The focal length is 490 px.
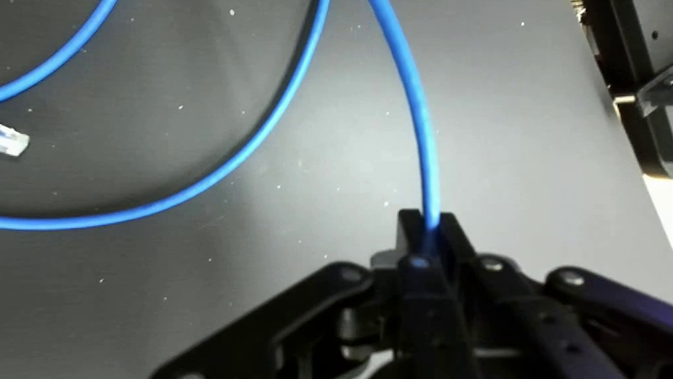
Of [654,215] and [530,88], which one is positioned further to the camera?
[654,215]

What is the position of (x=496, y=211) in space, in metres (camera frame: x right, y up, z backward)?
(0.110, -0.015, -0.334)

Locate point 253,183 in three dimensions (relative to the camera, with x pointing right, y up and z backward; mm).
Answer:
(-48, 3, -284)

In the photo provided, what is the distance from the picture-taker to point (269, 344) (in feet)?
0.312

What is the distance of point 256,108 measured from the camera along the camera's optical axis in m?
0.280

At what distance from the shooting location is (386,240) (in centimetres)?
31.2

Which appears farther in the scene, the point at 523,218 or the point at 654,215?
the point at 654,215

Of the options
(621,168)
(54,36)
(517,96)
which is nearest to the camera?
(54,36)

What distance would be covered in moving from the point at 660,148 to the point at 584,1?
0.396 feet

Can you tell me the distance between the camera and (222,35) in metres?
0.271

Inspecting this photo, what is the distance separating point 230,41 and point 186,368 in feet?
0.720

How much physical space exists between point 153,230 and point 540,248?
0.851ft

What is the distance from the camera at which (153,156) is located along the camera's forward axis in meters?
0.267

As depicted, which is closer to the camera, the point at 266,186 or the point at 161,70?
the point at 161,70

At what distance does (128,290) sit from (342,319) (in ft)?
0.637

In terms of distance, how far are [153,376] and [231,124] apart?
20.4 cm

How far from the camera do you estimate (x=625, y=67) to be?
1.144 feet

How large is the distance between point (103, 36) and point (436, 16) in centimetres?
19.4

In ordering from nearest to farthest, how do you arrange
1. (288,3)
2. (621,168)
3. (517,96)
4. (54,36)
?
(54,36)
(288,3)
(517,96)
(621,168)

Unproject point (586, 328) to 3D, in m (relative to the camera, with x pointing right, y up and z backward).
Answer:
(0.059, -0.033, -0.115)

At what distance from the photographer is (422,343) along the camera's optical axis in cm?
8.9

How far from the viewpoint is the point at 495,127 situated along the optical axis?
32.7cm

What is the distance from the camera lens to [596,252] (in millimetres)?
362
